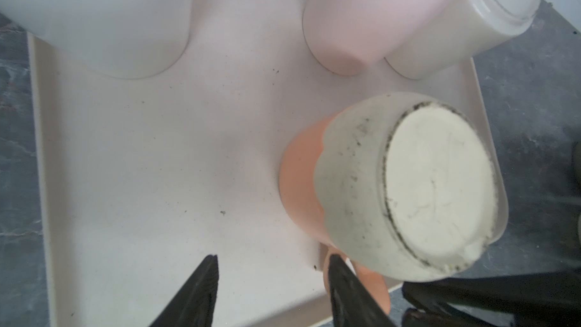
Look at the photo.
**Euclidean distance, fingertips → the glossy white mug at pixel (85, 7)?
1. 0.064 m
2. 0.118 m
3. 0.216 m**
2

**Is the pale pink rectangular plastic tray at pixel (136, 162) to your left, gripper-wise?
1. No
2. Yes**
2

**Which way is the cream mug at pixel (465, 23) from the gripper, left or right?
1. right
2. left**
1

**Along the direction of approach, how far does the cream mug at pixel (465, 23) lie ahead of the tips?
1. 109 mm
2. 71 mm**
1

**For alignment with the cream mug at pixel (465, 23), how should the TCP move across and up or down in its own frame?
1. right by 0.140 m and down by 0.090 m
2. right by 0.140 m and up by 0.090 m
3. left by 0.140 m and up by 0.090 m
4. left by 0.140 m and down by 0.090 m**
2

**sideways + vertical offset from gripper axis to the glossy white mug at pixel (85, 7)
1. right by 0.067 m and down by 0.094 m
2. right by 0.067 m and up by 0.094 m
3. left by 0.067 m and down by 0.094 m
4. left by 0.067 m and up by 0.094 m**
4

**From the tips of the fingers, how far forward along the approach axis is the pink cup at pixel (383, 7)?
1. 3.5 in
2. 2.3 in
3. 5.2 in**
1

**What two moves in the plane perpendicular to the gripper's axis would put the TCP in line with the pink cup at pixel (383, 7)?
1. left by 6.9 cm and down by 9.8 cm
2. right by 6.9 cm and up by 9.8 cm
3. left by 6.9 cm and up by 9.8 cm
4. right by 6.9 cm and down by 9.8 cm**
2

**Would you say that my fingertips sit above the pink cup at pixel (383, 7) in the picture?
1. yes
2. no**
2

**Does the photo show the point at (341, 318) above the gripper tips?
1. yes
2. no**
2

